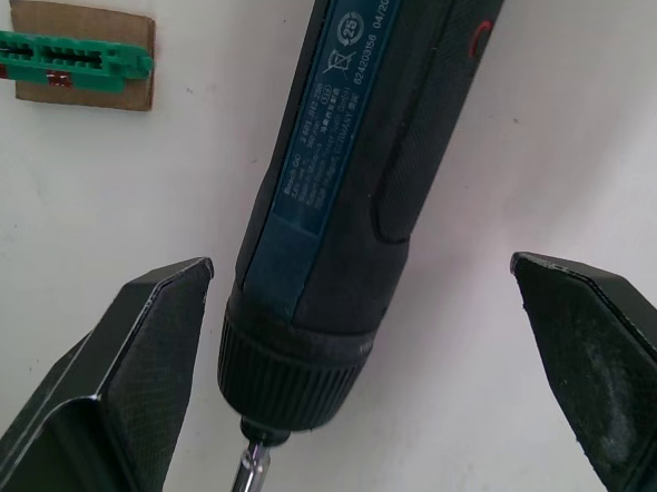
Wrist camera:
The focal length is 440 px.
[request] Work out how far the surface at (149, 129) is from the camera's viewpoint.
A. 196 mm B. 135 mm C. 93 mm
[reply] B
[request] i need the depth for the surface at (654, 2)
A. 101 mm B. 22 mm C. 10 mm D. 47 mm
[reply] A
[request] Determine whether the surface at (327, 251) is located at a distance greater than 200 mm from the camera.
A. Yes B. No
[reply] B
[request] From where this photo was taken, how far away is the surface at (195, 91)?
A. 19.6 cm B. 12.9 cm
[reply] B
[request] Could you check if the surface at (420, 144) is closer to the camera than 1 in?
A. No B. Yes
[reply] A
